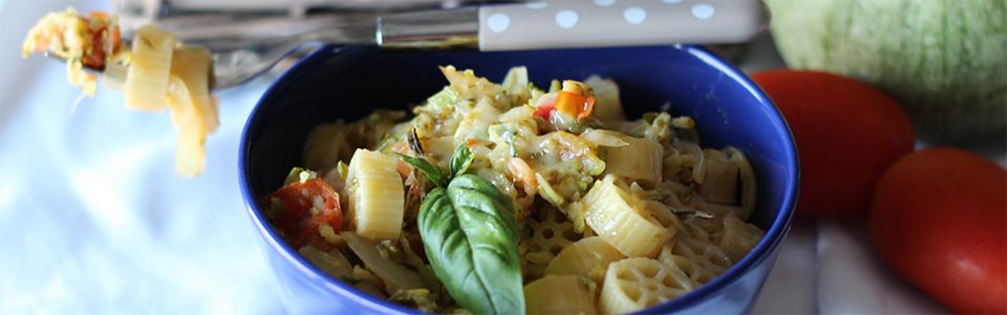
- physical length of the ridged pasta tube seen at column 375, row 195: 23 millimeters
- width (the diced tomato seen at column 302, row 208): 18 millimeters
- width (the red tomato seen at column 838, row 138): 47 millimeters
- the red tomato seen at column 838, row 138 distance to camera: 480 millimeters
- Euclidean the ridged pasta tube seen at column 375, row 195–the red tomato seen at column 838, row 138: 160 millimeters
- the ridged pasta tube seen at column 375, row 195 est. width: 15 millimeters
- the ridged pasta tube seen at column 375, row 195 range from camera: 402 millimeters
